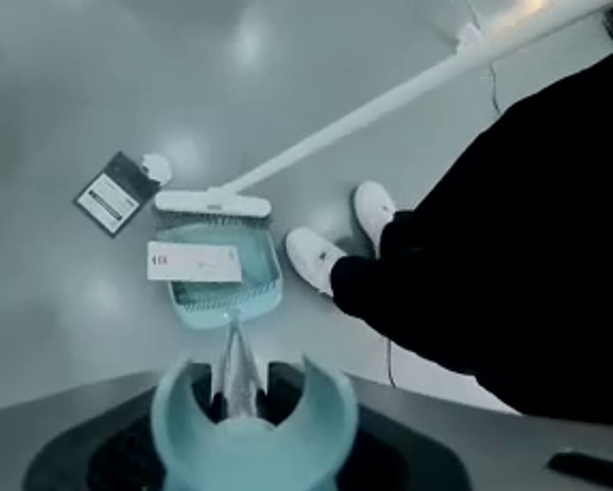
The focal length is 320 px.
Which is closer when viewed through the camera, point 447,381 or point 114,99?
point 114,99

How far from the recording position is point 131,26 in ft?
2.379

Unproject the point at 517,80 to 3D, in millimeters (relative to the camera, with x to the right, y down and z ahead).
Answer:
(911, -657, 1167)

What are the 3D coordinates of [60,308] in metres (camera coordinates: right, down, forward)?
(-0.559, 0.162, 0.611)

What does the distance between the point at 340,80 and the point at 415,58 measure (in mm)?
330

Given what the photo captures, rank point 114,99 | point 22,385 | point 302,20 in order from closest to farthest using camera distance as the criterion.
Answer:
point 22,385 → point 114,99 → point 302,20

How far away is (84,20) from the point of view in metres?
0.682

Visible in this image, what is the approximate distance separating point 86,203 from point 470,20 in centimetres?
158.9

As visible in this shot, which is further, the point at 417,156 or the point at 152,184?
the point at 417,156

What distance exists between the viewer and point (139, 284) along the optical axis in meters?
0.676

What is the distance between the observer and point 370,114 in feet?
0.982

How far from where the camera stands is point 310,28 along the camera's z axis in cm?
89.5

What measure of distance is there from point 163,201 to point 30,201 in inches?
15.48

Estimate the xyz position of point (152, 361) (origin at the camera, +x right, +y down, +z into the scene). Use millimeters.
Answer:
(-342, 276, 668)

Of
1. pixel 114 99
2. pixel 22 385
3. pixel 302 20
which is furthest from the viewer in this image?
pixel 302 20

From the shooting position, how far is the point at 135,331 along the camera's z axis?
66.2 cm

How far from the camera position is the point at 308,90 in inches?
33.91

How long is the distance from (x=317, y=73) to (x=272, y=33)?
0.193 meters

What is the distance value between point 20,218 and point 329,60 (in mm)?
978

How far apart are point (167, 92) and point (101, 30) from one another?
321 mm

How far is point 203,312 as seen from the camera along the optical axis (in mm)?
674

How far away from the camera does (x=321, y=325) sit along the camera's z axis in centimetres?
80.4
